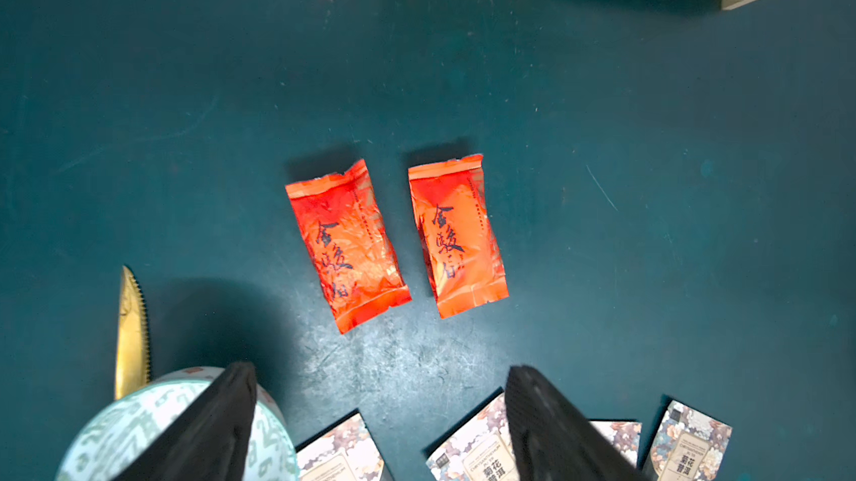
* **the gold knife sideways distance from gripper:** 0.161 m to the left
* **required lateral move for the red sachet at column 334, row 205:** Left
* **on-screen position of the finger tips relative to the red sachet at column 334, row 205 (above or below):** Below
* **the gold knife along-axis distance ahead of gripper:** 0.085 m
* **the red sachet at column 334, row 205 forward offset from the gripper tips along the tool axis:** 0.128 m
